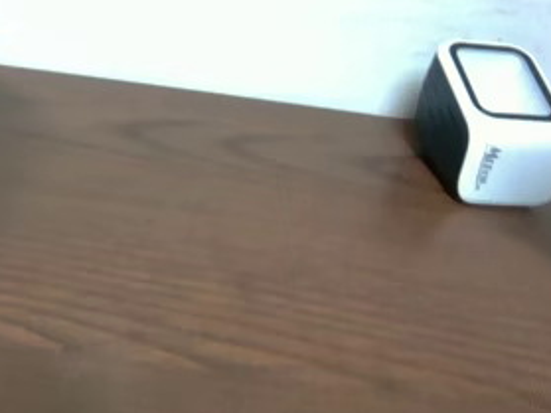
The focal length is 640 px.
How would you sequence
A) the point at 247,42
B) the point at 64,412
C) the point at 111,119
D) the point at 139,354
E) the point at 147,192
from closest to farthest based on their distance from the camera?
the point at 64,412 < the point at 139,354 < the point at 147,192 < the point at 111,119 < the point at 247,42

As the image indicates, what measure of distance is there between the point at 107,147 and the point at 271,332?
21.9 cm

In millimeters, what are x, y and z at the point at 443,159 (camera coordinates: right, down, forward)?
(128, -36, 543)

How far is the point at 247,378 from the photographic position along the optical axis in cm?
32.1

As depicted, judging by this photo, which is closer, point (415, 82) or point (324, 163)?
point (324, 163)

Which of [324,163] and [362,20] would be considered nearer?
[324,163]

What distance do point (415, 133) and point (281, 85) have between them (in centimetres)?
13.0

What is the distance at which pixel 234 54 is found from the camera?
60.1 cm

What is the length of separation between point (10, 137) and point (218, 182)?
16.3cm

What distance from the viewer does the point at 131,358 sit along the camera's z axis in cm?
31.3

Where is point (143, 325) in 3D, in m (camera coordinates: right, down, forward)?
(-0.071, 0.063, 0.335)

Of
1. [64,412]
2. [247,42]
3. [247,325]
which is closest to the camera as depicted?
[64,412]

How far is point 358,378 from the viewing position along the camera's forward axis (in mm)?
341

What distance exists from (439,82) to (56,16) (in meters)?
0.331

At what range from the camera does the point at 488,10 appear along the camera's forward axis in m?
0.601

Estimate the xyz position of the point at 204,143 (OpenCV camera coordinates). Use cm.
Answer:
(-5.9, -5.1, 52.5)

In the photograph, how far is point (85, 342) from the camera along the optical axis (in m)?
0.314

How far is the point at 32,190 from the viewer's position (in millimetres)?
418

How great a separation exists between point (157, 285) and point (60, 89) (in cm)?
27.5

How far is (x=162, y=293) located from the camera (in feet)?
1.182

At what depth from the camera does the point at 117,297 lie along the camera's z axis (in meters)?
0.348

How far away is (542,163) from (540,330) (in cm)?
15.3

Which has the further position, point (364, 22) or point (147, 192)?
point (364, 22)
